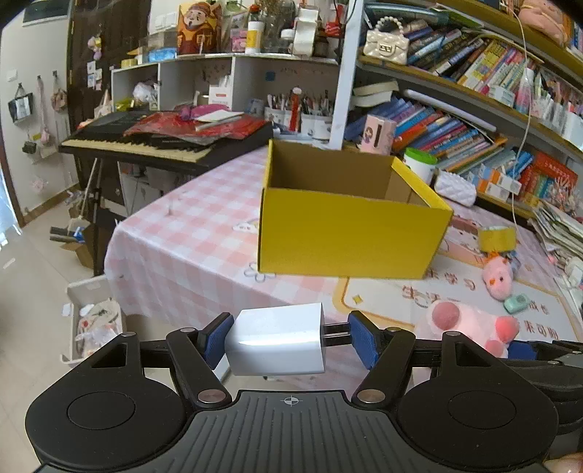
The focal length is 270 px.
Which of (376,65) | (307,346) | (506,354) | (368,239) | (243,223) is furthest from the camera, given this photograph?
(376,65)

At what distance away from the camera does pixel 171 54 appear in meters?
0.828

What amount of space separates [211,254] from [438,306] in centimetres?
28.7

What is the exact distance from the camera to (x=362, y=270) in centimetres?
34.7

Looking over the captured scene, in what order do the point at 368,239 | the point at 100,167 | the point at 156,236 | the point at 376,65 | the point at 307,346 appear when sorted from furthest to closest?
the point at 100,167
the point at 376,65
the point at 156,236
the point at 368,239
the point at 307,346

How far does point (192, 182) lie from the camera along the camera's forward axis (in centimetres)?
53.7

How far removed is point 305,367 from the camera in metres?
0.119

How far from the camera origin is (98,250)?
1187 mm

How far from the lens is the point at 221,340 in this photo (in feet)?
0.391

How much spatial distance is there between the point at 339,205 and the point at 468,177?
0.671 metres

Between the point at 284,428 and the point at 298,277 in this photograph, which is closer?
the point at 284,428

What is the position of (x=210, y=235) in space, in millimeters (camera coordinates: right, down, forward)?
(-124, -23, 392)

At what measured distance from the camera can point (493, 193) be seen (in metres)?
0.657

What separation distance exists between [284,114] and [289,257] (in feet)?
2.586

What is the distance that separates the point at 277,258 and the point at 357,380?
195 millimetres

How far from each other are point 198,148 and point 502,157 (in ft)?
3.013

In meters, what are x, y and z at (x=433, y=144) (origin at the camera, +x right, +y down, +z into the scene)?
(0.435, -0.331, 0.716)

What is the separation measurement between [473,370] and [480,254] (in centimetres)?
50.6

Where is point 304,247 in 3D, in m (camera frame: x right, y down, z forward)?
(0.014, -0.004, 0.320)

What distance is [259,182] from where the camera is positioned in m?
0.565

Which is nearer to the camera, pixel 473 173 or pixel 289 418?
pixel 289 418

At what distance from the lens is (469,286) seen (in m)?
0.366

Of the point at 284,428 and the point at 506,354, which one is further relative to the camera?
the point at 506,354
